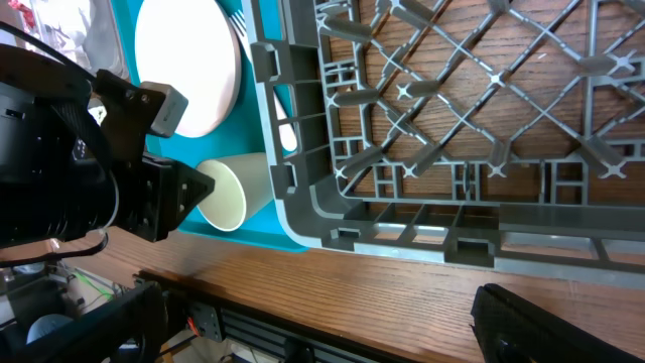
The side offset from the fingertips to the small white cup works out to eight centimetres left.
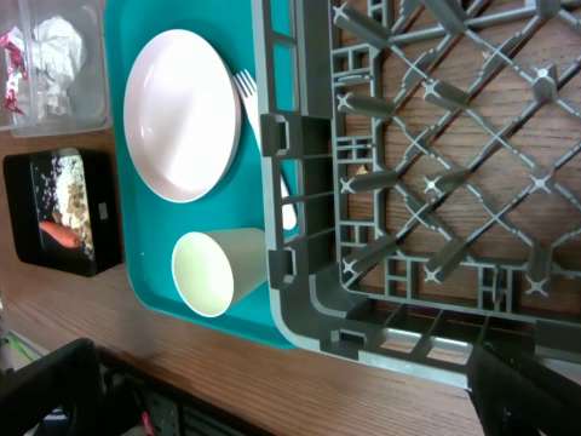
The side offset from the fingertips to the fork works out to four centimetres left.
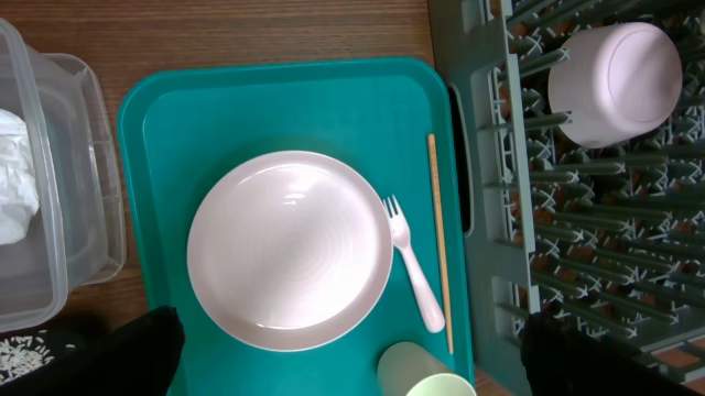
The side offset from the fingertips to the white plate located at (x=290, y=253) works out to six centimetres left.
